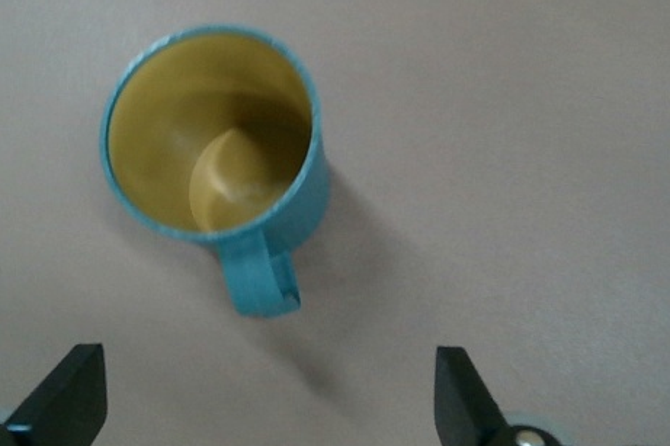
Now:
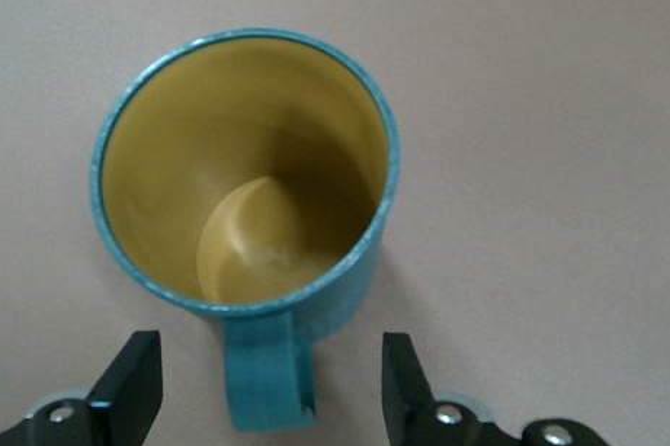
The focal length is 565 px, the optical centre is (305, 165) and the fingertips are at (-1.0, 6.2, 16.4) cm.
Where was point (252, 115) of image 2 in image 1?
[209, 88]
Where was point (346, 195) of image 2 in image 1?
[298, 132]
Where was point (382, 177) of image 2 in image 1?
[310, 120]
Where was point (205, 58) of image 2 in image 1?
[166, 56]
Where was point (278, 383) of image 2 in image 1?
[262, 281]
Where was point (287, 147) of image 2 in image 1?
[241, 105]
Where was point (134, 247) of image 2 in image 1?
[143, 204]
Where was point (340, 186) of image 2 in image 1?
[290, 125]
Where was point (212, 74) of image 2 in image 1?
[174, 66]
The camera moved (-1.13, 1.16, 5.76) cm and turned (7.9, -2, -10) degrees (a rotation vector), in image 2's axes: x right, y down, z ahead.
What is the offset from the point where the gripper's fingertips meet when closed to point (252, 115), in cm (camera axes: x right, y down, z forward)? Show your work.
In image 1: (209, 88)
Lens distortion: small
Corrected for the turn = (209, 88) rotated by (-7.9, 2, 10) degrees = (238, 153)
Parallax in y = 153 − 115 = 38 px
Pixels from centre = 153 − 165 = -12 px
Depth = (focal length × move down − pixels from centre × move ahead) ÷ parallax = (565 × 1.16 − (-12) × 5.76) ÷ 38 = (655.4 − (-69.12)) ÷ 38 = 724.52 ÷ 38 = 19.1 cm
Right of the camera = (x − centre x) × depth ÷ focal length = (252 − 305) × 19.1 ÷ 565 = -1.8 cm
Down from the camera = (y − centre y) × depth ÷ focal length = (115 − 165) × 19.1 ÷ 565 = -1.7 cm
From the fingertips = (right, down, depth) − fingertips = (-1.8, -1.7, 19.1) − (-1.0, 6.2, 16.4) = (-0.8, -7.9, 2.7) cm
Between the fingers? no
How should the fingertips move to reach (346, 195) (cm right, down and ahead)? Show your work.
In image 1: (298, 132)
Lens distortion: small
Corrected for the turn = (298, 132) rotated by (-7.9, 2, 10) degrees = (317, 211)
Parallax in x = 317 − 346 = -29 px
Pixels from centre = 317 − 305 = 12 px
Depth = (focal length × move right − pixels from centre × move ahead) ÷ parallax = (565 × (-1.13) − 12 × 5.76) ÷ (-29) = (-638.45 − 69.12) ÷ (-29) = -707.57 ÷ (-29) = 24.4 cm
Right of the camera = (x − centre x) × depth ÷ focal length = (346 − 305) × 24.4 ÷ 565 = 1.8 cm
Down from the camera = (y − centre y) × depth ÷ focal length = (195 − 165) × 24.4 ÷ 565 = 1.3 cm
From the fingertips = (right, down, depth) − fingertips = (1.8, 1.3, 24.4) − (-1.0, 6.2, 16.4) = (2.8, -4.9, 8.0) cm
Between the fingers? no
